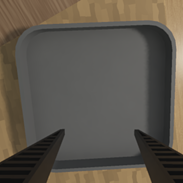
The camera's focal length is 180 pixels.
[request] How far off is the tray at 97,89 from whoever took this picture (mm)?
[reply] 314 mm
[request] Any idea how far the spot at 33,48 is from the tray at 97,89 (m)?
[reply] 0.130 m
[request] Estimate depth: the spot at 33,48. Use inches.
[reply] 11.9 in
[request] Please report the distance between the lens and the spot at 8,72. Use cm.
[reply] 31.5 cm
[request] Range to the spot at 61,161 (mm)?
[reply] 338 mm
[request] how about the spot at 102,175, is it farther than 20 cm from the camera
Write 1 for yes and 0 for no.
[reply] 1
